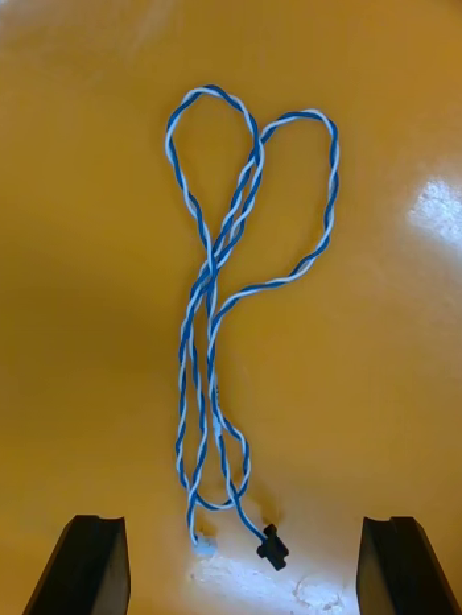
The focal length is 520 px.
**Question:** How far is pixel (90, 98) located from pixel (300, 333) (centimetres)? Roughly is fine. Don't use digits.
**Answer:** nine centimetres

**Question:** How far is pixel (250, 100) located from pixel (461, 581) (centimetres)? Roughly is fine. Don't use digits.
**Answer:** eighteen centimetres

**Question:** How far is pixel (235, 545) located from pixel (345, 396) (centimetres)? Roughly is fine. Don't use digits.
**Answer:** seven centimetres

**Question:** Guess how far pixel (90, 98) is from the lens. Report lengths in centimetres. Roughly is fine. Don't use digits.
**Answer:** fourteen centimetres

**Question:** Depth-wise, which is further back, pixel (235, 545) or pixel (250, 100)?
**Answer:** pixel (235, 545)

**Question:** Tell me the distance from the viewpoint to pixel (345, 396). Report lengths in centimetres. Roughly is fine. Don't use digits.
**Answer:** seventeen centimetres

**Question:** Estimate the distance between the camera and pixel (300, 333). Report lengths in centimetres. Roughly is fine. Don't use digits.
**Answer:** sixteen centimetres

**Question:** I'd like the distance from the camera to pixel (159, 85). Report lengths in centimetres. Roughly is fine. Don't use digits.
**Answer:** fourteen centimetres

